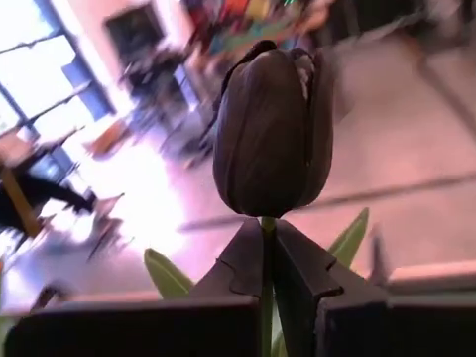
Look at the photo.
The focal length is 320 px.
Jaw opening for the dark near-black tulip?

3.3 cm.

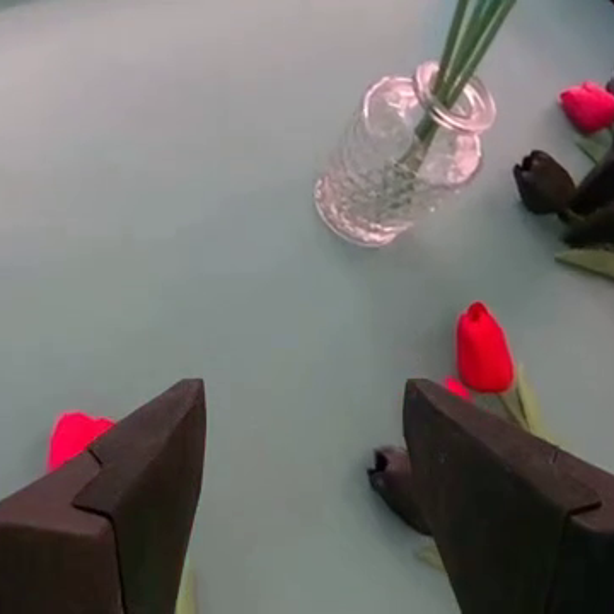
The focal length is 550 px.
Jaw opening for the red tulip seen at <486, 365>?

2.6 cm.

